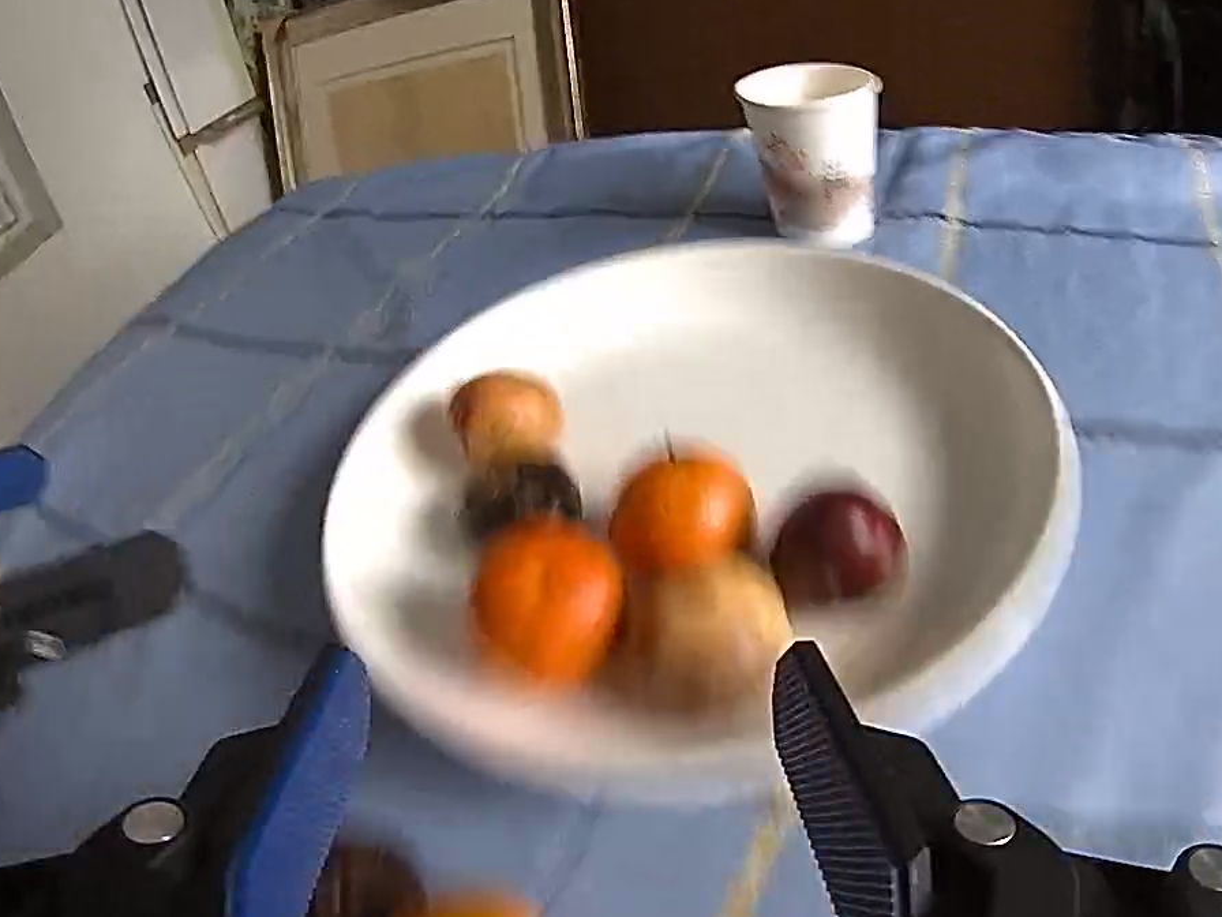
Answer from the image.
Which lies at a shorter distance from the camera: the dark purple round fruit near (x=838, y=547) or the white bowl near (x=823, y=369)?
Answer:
dark purple round fruit
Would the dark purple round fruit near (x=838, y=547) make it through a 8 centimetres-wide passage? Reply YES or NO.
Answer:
YES
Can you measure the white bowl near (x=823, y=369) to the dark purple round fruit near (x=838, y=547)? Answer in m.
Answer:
0.130
